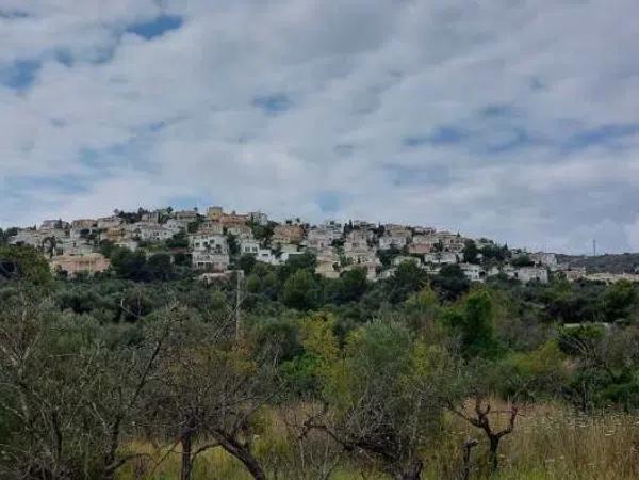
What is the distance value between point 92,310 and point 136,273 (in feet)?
68.4

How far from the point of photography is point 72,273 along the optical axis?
4803 centimetres

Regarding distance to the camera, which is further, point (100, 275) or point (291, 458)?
point (100, 275)

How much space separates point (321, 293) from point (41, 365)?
35644mm

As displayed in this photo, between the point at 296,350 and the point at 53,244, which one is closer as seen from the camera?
the point at 296,350

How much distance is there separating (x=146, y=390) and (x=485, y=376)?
8028 millimetres

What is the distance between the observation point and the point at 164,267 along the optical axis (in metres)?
46.4

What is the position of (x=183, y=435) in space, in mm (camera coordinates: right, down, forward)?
(-886, 1275, 4414)

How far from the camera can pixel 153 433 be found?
20.5 ft

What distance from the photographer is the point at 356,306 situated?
32188mm

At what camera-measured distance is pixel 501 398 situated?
37.9ft

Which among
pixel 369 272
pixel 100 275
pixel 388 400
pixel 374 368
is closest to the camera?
pixel 388 400

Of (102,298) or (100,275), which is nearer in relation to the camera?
(102,298)

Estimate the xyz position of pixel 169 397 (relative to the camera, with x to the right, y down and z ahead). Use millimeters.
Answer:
(-1089, 1144, 4926)

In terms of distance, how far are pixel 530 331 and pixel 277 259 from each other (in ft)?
153

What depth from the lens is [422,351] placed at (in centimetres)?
886

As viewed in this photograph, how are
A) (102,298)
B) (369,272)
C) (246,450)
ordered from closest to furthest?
(246,450) < (102,298) < (369,272)

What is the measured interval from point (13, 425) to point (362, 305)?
92.0 feet

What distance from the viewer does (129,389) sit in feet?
14.9

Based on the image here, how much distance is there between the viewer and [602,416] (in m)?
7.28

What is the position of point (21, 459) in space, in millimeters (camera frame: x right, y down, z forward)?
(-2038, 1499, 4633)

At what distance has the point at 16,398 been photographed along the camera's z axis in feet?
17.4

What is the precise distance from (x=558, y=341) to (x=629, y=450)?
12007 millimetres
